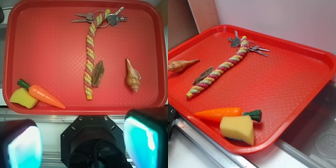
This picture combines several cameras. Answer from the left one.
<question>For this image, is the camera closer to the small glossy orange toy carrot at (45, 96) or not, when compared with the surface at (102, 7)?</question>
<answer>Yes.</answer>
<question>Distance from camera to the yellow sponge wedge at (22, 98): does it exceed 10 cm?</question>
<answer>Yes.</answer>
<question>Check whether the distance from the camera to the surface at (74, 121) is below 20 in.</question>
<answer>Yes.</answer>
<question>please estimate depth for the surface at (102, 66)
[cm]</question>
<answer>28.6 cm.</answer>
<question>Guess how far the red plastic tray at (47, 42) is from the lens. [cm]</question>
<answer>29.7 cm.</answer>
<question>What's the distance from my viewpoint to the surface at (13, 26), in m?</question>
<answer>0.290 m.</answer>
